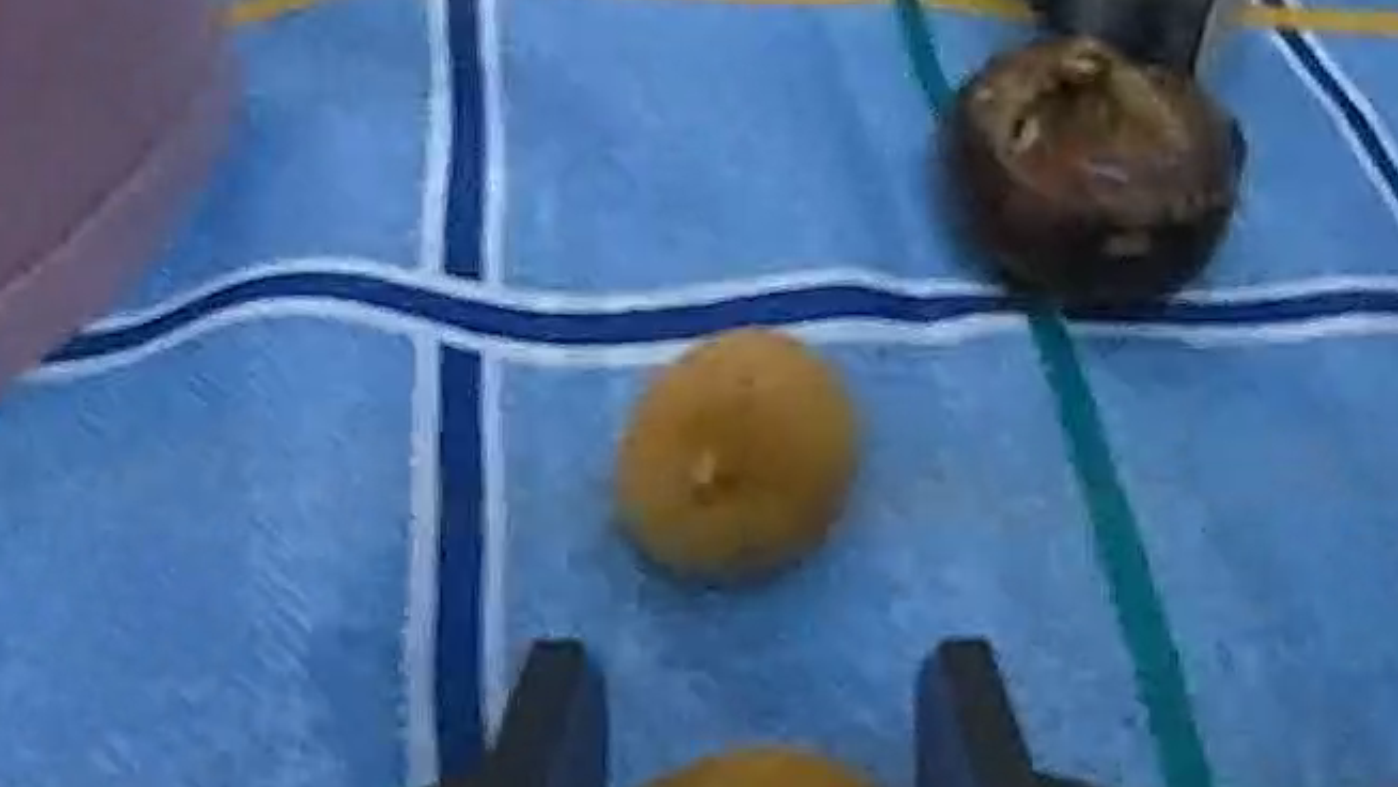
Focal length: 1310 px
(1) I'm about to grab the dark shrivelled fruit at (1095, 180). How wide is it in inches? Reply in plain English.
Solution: A gripper closing on the dark shrivelled fruit at (1095, 180) needs an opening of about 1.6 inches.
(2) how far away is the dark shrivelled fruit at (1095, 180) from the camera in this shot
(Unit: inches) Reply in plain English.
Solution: The distance between the lens and the dark shrivelled fruit at (1095, 180) is 6.5 inches.
